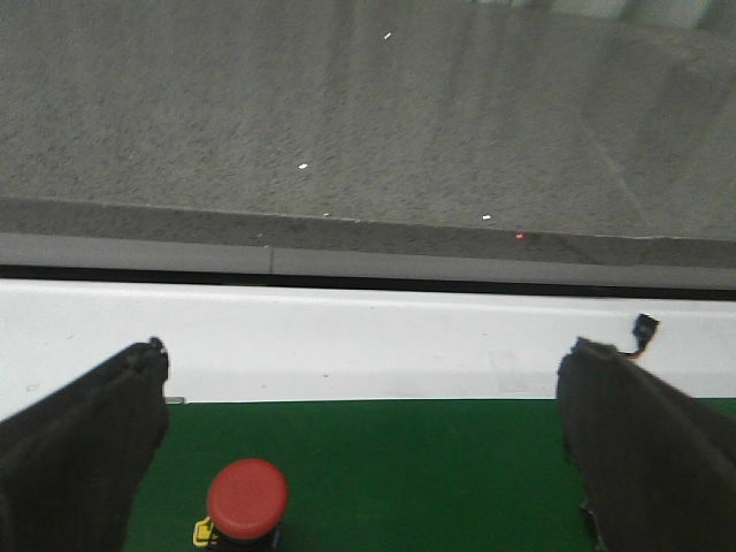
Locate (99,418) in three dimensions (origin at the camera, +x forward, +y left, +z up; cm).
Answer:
(7.8, 3.7, -2.3)

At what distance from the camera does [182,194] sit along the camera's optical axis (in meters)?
0.50

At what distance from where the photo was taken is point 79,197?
47.9cm

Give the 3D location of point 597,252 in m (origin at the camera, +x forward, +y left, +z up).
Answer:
(0.569, -0.229, -0.002)

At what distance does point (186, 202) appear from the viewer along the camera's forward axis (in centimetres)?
49.5

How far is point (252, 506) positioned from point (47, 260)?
0.39 m

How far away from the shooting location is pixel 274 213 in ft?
1.65

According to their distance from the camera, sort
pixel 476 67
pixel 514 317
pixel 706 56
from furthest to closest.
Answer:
1. pixel 706 56
2. pixel 476 67
3. pixel 514 317

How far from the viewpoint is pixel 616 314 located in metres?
0.61

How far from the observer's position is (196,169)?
1.746 ft

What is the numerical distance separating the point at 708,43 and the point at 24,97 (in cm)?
111.7

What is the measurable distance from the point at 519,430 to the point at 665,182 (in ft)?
1.29

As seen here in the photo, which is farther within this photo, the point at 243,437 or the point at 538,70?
the point at 538,70

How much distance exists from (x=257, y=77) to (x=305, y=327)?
0.33 meters

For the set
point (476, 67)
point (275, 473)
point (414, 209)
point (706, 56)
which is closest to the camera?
point (275, 473)

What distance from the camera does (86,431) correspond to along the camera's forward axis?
7.5 centimetres

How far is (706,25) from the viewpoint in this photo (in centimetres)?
112.7

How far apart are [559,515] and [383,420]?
126mm

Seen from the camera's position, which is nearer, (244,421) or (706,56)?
(244,421)

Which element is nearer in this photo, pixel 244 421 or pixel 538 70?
pixel 244 421

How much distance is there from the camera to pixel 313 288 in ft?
1.88

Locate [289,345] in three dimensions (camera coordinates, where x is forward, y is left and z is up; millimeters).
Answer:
(512, 72, -86)

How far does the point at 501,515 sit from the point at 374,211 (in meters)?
0.28
